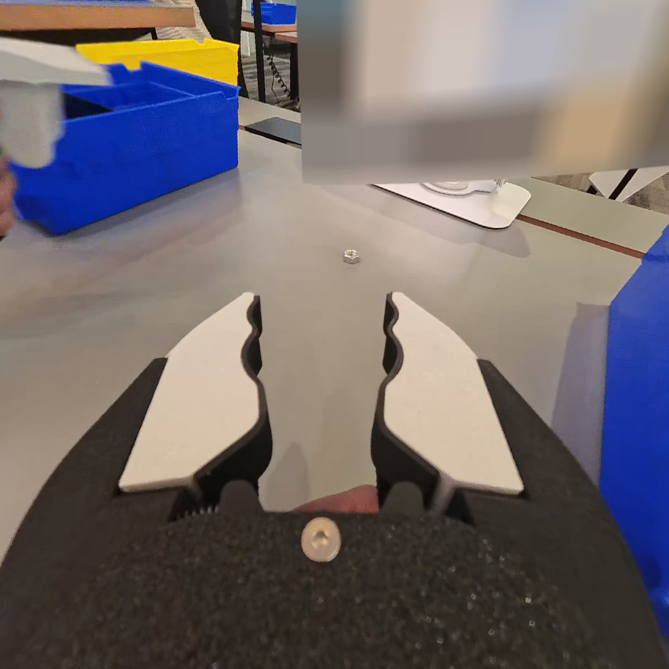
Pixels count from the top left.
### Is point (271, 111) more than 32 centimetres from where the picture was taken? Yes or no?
yes

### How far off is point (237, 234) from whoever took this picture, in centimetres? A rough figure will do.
It's roughly 36 centimetres from the lens.

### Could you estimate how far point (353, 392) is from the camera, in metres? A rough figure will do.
It's about 0.24 metres away.

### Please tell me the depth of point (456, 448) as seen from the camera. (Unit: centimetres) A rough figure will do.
7 centimetres from the camera.

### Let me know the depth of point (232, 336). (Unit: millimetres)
98 millimetres or so.

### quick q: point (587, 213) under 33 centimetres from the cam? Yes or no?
no

